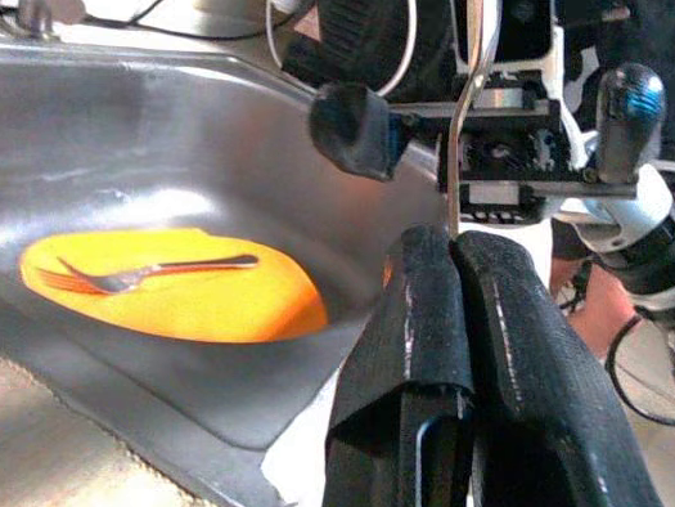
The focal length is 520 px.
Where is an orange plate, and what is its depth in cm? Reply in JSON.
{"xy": [183, 295], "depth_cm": 42.5}
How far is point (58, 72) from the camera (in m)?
0.45
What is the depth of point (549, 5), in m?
0.21
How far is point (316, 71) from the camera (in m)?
0.69
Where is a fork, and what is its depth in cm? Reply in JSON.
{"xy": [143, 272], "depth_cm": 42.1}
